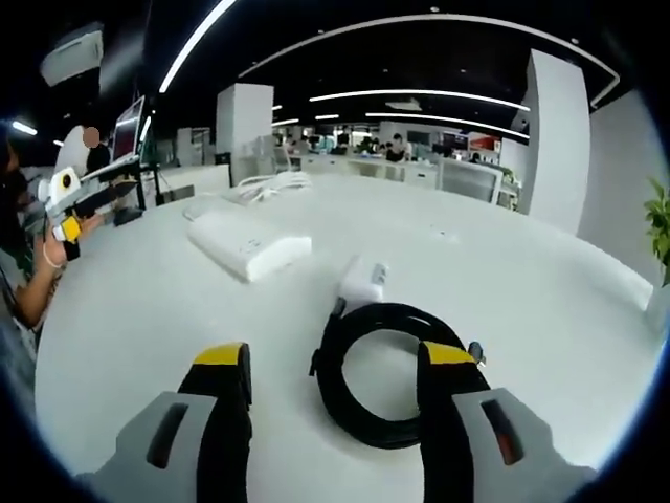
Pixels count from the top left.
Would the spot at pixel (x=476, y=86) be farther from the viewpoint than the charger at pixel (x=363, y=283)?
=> Yes
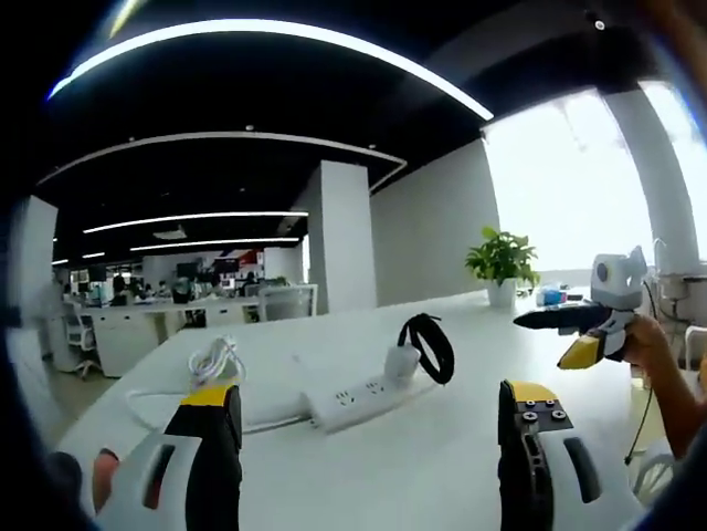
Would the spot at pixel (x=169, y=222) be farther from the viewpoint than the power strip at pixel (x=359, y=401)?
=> Yes
